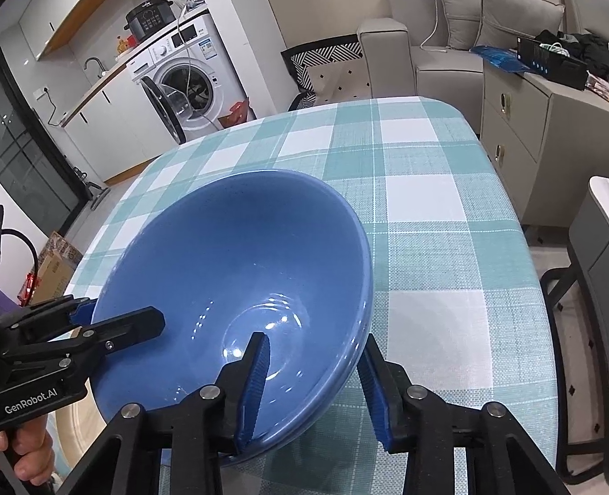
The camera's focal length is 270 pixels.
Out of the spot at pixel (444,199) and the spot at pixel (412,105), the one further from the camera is the spot at pixel (412,105).
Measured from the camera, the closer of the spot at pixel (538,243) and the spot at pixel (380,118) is the spot at pixel (380,118).
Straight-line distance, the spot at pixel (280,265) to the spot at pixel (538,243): 838 mm.
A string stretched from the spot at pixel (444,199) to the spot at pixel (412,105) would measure 251 mm.
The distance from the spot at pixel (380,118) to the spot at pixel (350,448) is 418 mm.
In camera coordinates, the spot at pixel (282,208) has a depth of 169 mm.
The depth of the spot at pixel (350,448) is 134 mm.
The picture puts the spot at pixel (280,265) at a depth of 184 mm.
